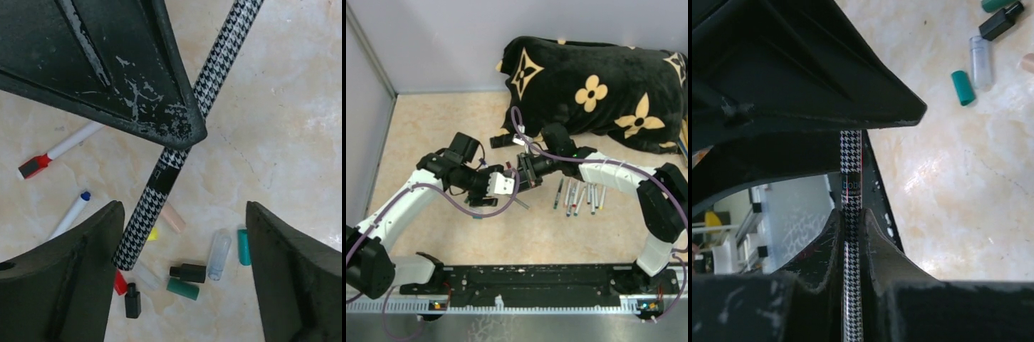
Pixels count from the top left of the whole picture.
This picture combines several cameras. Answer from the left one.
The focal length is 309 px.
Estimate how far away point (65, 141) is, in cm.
28.8
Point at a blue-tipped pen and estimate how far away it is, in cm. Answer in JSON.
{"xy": [70, 213], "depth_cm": 29.8}
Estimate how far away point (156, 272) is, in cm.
29.9
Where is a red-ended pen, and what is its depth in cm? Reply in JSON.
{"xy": [56, 150], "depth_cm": 29.0}
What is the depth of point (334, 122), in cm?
24.4
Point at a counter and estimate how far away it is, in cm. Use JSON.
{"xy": [334, 128], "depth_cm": 24.5}
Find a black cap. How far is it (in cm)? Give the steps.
Location: (187, 272)
Edge pixels: (169, 270), (205, 274)
Span in the image = √((205 − 169)² + (274 − 270)²) = 36 px
Real span ≈ 3.4 cm
Depth = focal length × real span ÷ span in the image = 309 × 3.4 ÷ 36 = 29.2 cm
